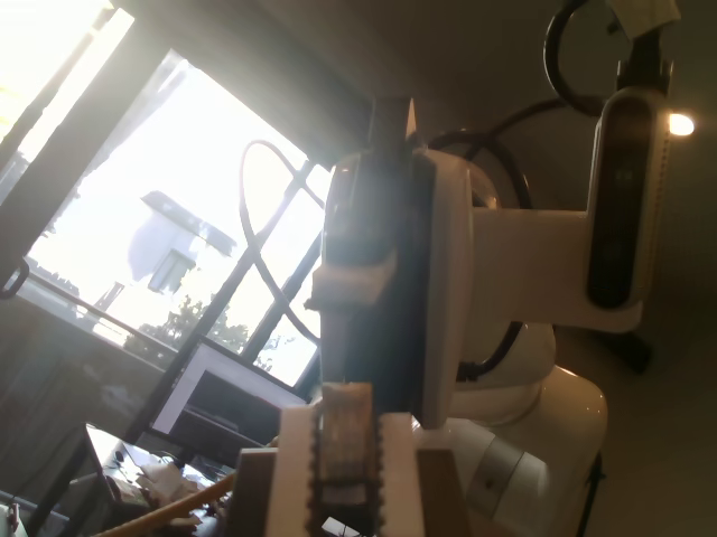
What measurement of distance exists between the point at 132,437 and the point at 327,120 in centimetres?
145.8

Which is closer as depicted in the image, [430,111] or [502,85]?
[502,85]

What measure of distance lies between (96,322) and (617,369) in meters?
2.535

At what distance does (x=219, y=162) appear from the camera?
9.612 ft

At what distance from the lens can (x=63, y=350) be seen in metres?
2.699

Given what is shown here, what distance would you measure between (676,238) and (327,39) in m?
1.701

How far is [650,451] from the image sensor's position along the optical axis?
10.322 ft

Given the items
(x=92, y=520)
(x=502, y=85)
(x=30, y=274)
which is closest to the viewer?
(x=92, y=520)

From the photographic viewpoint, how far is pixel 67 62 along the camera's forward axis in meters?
2.518

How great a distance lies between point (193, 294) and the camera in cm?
296.2

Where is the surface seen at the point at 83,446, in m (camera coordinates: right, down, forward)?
(-0.855, 0.536, 2.132)

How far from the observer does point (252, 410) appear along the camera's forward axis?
86.50 inches

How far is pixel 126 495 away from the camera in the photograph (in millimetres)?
1613

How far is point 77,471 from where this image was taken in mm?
2228

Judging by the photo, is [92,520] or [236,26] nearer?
[92,520]

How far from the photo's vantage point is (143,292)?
286.3cm

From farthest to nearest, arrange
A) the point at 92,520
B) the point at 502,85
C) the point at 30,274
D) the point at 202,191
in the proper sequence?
the point at 202,191
the point at 30,274
the point at 502,85
the point at 92,520

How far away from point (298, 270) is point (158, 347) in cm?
71.9

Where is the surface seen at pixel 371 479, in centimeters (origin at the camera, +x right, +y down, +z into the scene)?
(0.2, 3.5, 11.5)

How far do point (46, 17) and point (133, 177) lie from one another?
2.122 ft

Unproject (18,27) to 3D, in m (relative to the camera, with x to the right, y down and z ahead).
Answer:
(-1.214, -0.877, 2.447)

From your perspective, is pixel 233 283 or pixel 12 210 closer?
pixel 12 210

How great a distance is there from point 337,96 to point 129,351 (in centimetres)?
136.9
